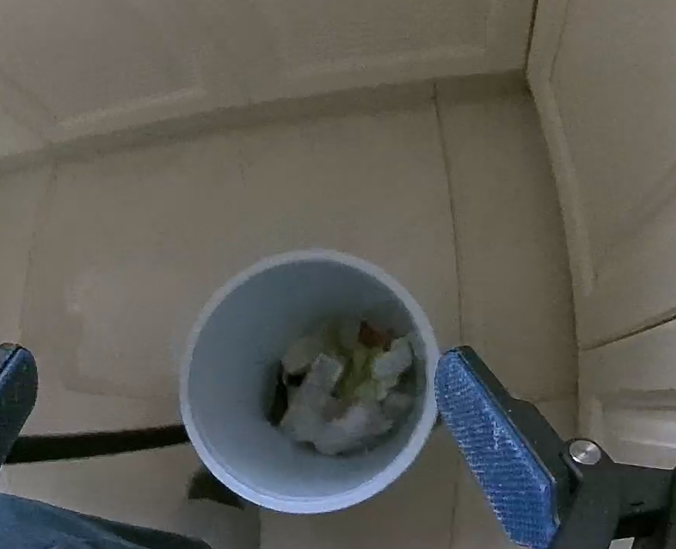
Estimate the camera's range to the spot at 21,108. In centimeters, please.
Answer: Approx. 68.2 centimeters
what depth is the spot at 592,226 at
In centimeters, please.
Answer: Approx. 55.3 centimeters
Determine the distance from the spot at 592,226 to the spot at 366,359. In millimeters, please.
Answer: Approx. 350 millimeters
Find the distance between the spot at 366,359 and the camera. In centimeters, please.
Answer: Approx. 65.0 centimeters
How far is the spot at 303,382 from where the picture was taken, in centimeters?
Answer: Approx. 64.3 centimeters
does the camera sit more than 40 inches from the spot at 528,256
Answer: No
